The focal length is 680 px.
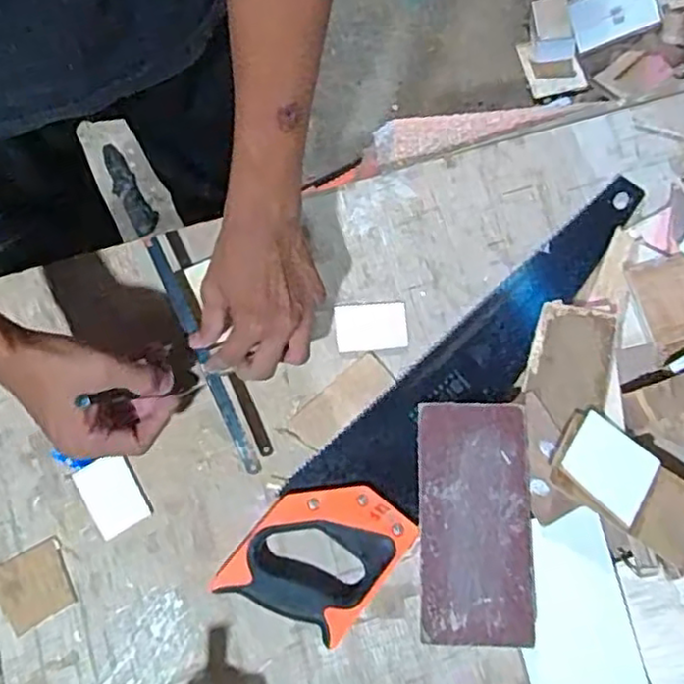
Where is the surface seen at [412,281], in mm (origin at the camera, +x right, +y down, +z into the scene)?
(67, -58, 643)

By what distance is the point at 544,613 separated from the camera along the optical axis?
0.580 meters

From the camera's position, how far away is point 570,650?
579 millimetres

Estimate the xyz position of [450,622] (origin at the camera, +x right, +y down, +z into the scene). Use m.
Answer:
(0.088, 0.225, 0.550)

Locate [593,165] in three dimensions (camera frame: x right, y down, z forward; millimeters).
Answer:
(252, -177, 674)

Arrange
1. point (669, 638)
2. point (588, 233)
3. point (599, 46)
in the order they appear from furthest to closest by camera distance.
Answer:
point (599, 46), point (588, 233), point (669, 638)

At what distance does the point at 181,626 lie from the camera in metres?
0.581

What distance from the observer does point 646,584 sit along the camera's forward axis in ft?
1.893

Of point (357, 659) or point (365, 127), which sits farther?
point (365, 127)

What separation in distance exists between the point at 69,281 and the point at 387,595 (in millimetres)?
399

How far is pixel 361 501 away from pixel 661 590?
0.264 metres

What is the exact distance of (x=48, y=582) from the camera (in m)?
0.583

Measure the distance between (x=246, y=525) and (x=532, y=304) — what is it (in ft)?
1.066

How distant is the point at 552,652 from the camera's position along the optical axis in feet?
1.896

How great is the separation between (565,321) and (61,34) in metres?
0.456

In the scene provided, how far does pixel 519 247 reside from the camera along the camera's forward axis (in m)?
0.650

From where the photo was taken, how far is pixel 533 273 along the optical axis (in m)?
0.640

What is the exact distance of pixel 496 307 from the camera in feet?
2.092

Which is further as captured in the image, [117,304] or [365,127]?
[365,127]

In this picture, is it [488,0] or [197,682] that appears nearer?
[197,682]

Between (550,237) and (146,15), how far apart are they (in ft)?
1.332

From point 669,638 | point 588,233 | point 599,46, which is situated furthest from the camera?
point 599,46

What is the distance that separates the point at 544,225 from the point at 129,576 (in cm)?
49.5
